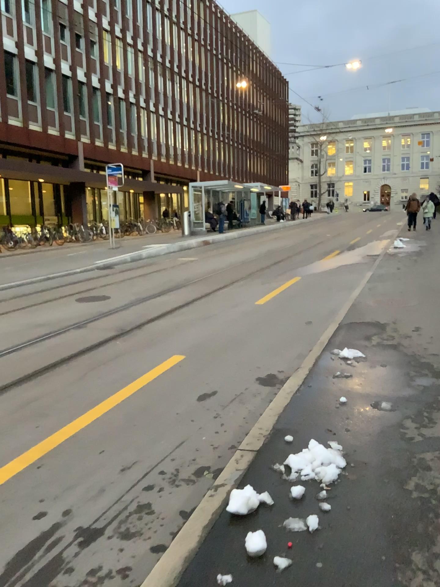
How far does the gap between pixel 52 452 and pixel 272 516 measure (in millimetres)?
1713

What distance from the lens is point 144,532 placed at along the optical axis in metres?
2.52

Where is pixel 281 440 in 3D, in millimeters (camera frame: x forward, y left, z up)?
(3197, -411, -1002)

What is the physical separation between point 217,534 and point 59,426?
191 cm

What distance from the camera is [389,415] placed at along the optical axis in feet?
11.2

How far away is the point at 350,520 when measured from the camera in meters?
2.34

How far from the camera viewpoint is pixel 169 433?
3.60 meters

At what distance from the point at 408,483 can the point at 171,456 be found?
147 centimetres

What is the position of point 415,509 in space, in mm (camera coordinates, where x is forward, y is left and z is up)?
(2389, -957, -1085)

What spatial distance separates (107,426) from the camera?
3.76m

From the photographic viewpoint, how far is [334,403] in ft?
12.2

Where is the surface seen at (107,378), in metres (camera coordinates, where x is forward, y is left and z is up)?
(4.84, 1.10, -0.90)

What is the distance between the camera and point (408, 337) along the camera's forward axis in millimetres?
4969

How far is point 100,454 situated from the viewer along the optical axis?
10.9 ft

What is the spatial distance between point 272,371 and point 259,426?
51.5 inches

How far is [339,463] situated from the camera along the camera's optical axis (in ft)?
9.30
